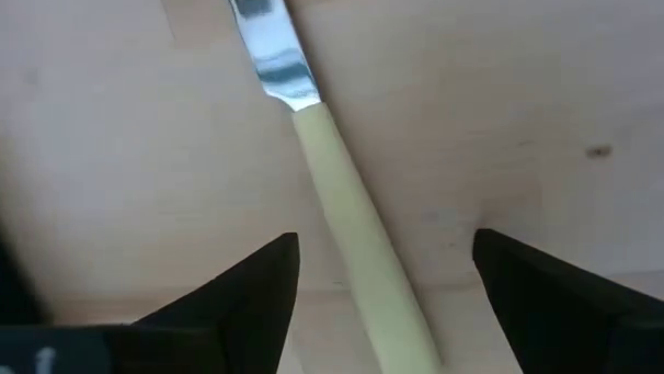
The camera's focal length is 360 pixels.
What is the separation between the fingertips and the knife seen at (340,199)? Round it.
2 cm.
